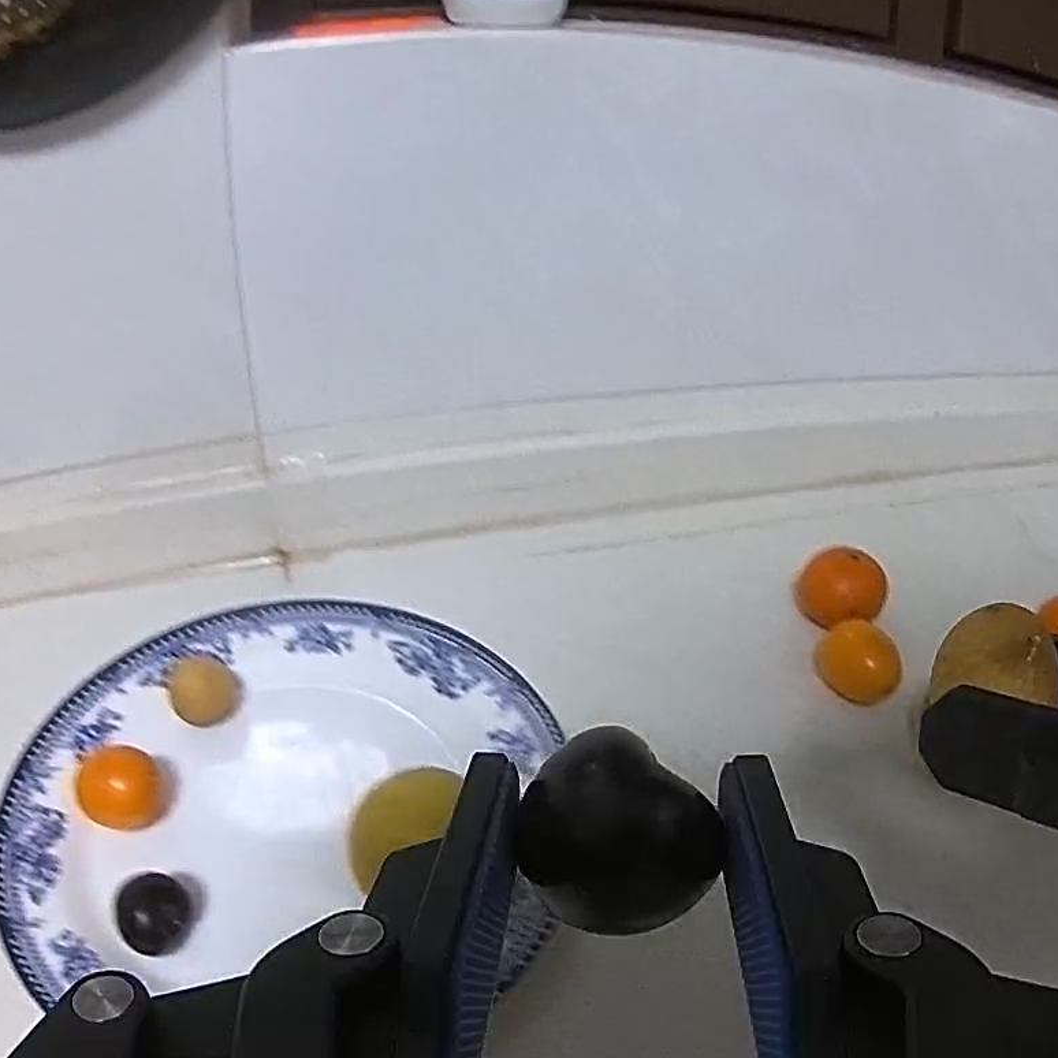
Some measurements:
### Between the dark fruit seen at <615, 842> and the blue-and-white plate seen at <350, 695>, how far is it, in cm?
24.2 centimetres

### Ignore everything else; how wide is the dark fruit seen at <615, 842>, in cm?
2.8 centimetres

### the blue-and-white plate seen at <350, 695> vs the yellow fruit seen at <410, 811>, which is further away
the blue-and-white plate

